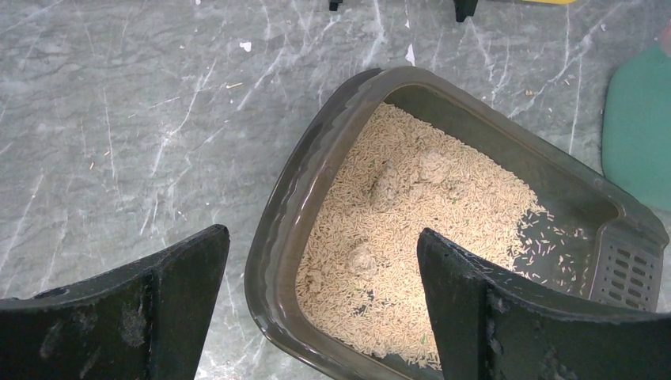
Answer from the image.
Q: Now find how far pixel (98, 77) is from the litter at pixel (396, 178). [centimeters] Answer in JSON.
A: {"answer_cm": 30.2}
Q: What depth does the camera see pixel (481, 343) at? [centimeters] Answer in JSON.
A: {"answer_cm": 8.4}
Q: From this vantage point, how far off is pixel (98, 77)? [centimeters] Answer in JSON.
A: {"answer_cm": 32.5}
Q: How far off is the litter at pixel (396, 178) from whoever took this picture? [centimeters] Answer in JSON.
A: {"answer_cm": 32.9}
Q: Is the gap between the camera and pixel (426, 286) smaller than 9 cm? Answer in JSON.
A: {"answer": false}
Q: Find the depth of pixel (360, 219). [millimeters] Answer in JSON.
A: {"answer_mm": 325}
